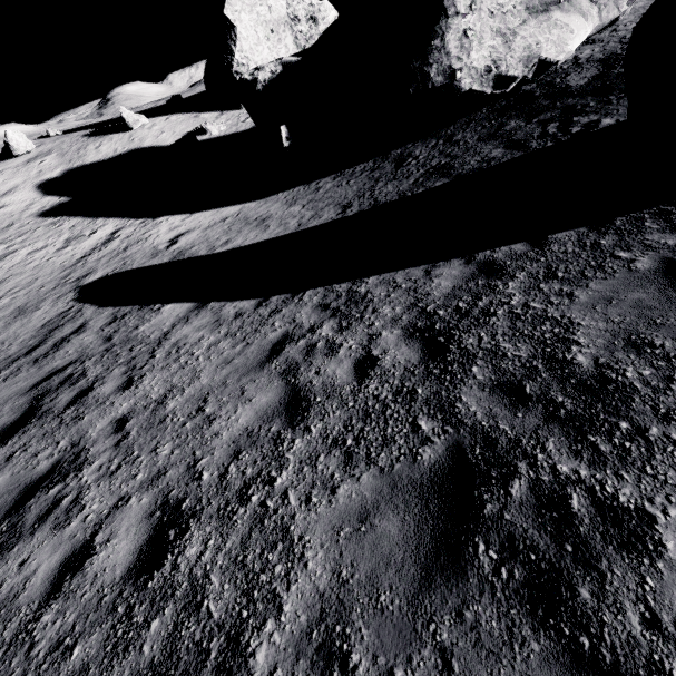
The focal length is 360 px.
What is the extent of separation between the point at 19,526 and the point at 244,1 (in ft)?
118

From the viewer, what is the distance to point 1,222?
21.4 m

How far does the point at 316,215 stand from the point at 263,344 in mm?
7939

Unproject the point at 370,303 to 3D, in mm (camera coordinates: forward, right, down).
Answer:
(6717, 606, -644)

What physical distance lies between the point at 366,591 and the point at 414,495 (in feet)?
2.94

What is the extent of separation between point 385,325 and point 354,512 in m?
3.26

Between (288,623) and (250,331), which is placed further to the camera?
(250,331)

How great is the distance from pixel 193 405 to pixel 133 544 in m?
2.19

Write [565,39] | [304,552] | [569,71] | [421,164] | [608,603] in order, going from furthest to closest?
[569,71] > [565,39] > [421,164] > [304,552] > [608,603]

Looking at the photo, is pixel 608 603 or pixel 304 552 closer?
pixel 608 603

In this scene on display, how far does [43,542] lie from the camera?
4177mm

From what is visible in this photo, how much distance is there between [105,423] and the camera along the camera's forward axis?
19.5 feet

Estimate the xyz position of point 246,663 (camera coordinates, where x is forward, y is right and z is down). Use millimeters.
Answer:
(2572, -671, 2388)

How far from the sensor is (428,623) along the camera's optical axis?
2431 millimetres

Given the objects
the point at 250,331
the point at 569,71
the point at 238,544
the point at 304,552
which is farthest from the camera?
the point at 569,71

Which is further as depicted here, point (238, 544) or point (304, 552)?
point (238, 544)

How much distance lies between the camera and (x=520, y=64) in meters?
13.9

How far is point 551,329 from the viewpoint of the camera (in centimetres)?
451

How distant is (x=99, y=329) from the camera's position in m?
9.76

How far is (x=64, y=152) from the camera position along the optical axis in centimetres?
2856

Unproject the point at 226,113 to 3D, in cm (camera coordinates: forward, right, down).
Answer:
(3066, -948, -1912)

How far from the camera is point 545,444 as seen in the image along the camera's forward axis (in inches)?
129

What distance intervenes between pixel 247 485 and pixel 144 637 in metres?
1.49
